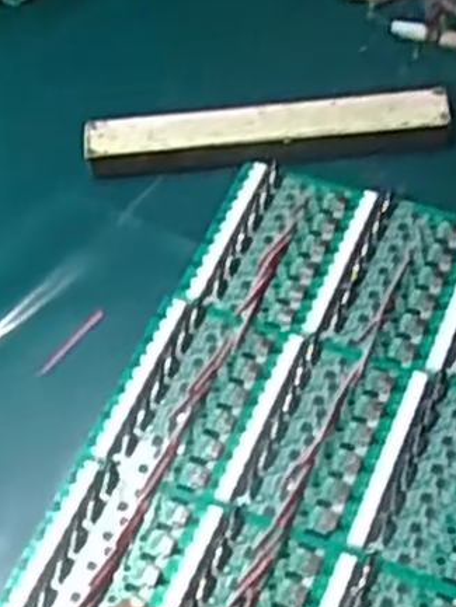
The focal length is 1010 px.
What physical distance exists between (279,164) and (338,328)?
111 millimetres

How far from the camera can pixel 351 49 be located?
626 mm

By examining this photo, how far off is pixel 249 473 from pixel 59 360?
0.389 ft

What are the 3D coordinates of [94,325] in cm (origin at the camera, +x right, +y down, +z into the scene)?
(-6.8, 1.2, 51.7)

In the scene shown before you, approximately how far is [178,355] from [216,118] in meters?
0.15

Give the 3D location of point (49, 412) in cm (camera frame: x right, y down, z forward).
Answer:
(-8.8, 5.4, 49.3)

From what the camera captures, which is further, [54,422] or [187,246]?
[187,246]

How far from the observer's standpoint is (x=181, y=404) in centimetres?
48.3

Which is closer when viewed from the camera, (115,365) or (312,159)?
(115,365)

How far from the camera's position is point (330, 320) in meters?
0.51

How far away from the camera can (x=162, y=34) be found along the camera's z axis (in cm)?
65.1

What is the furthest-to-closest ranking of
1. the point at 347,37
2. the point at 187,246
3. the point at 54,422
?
the point at 347,37
the point at 187,246
the point at 54,422

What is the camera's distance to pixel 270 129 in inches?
22.66

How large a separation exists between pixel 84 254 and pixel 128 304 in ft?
0.15

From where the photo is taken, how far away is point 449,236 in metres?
0.54

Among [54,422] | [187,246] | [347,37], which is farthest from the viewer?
[347,37]

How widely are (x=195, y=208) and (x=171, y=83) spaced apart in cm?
8.0

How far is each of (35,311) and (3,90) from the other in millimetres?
166

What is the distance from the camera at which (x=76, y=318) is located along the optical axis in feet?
1.71

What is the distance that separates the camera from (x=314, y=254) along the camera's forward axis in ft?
1.76

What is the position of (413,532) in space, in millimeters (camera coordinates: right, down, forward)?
(82, 100, 439)

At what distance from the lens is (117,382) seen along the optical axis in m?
0.50
